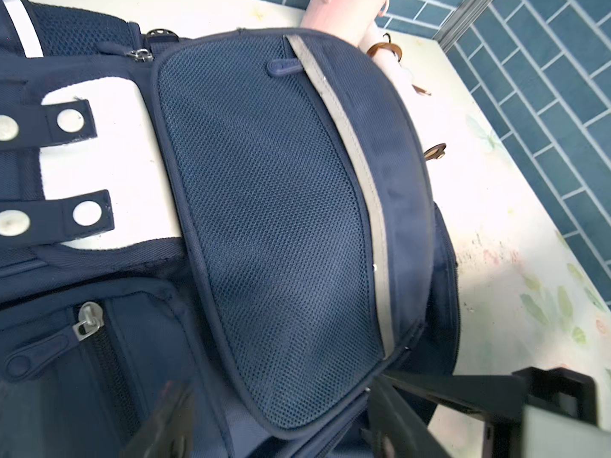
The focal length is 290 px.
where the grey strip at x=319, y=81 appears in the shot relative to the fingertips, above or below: above
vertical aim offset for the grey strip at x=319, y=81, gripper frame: up by 8 centimetres
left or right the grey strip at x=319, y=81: right
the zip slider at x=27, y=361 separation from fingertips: 11 centimetres
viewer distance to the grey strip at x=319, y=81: 20 centimetres
